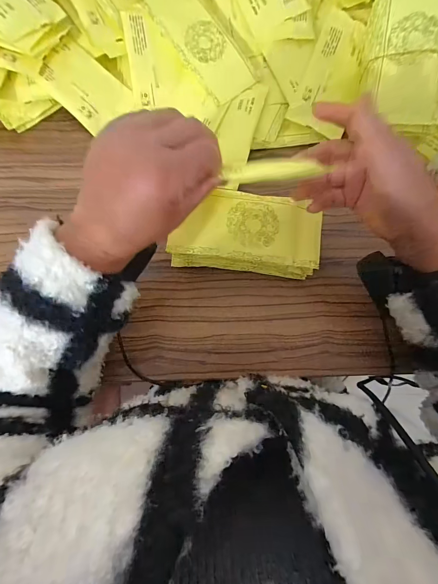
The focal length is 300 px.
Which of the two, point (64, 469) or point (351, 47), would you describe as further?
point (351, 47)

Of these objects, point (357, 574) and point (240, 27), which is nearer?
point (357, 574)

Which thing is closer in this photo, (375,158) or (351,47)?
(375,158)

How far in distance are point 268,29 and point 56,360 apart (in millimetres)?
513

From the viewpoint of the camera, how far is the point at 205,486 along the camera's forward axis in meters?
0.13

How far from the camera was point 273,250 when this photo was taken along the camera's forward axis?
0.34 meters

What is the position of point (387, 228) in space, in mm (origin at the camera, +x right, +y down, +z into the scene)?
(159, -60, 280)

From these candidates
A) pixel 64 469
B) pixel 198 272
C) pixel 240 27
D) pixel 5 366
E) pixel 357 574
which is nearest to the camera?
pixel 357 574

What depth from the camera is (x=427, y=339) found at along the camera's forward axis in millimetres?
288

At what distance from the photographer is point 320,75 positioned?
412 mm

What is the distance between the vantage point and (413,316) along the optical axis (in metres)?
0.28

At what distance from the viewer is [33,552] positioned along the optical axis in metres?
0.13

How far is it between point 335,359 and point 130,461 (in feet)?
0.94

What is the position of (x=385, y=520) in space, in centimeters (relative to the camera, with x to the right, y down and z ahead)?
(8.9, 12.2, 15.8)

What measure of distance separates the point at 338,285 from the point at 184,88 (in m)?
0.35

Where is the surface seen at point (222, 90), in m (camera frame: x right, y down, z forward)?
(0.005, -0.286, 0.421)

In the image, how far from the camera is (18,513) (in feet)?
0.47

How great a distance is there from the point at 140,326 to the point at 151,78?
13.85 inches

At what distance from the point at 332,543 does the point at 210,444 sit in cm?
6.7

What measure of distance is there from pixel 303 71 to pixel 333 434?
463 millimetres

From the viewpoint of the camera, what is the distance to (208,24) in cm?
41.8

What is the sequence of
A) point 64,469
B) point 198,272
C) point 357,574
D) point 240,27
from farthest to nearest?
point 240,27 → point 198,272 → point 64,469 → point 357,574

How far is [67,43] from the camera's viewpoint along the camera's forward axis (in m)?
0.42
